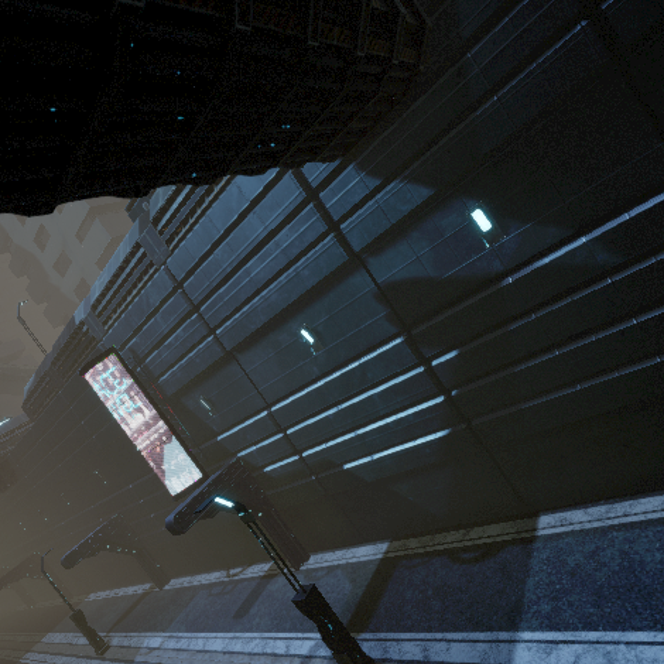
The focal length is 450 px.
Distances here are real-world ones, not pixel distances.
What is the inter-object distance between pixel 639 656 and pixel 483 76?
1045cm

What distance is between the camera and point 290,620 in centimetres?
1392

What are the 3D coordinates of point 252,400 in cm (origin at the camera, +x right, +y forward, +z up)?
(-285, 1567, -246)

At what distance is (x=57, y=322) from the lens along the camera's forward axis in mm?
46300

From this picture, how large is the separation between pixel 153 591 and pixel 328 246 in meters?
23.6

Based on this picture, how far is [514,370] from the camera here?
1075 cm

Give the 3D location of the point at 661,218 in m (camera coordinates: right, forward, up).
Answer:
(5.78, 8.56, 1.96)

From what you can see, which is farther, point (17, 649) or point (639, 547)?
point (17, 649)

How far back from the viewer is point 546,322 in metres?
10.1

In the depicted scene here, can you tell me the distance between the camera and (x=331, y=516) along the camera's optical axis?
16.0 meters

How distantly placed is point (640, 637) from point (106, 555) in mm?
29693

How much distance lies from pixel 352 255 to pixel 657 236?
6131 mm

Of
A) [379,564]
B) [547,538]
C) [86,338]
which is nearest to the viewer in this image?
[547,538]

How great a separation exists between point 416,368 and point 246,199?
644 cm

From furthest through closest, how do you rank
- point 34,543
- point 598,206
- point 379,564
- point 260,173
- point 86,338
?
point 34,543
point 86,338
point 379,564
point 598,206
point 260,173

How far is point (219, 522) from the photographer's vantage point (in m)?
19.3

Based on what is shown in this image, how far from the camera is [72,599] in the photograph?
34.1 metres

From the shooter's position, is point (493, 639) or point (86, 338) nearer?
point (493, 639)

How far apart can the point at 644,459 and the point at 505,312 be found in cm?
452

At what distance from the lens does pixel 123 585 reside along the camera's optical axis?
28709mm

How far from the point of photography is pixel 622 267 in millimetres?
9268

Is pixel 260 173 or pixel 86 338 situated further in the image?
pixel 86 338

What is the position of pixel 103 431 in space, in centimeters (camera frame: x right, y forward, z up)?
(-1127, 2126, -494)
